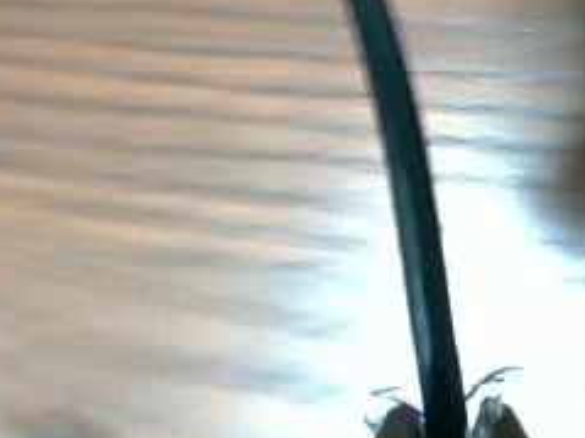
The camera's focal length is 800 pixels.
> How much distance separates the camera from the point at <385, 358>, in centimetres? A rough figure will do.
13
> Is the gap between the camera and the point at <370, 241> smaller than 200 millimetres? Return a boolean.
true
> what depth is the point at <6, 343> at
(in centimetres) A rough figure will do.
17
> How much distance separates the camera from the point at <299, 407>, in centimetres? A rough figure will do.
14
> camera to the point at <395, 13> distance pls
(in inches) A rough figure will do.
4
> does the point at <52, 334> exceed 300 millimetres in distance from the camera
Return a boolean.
false
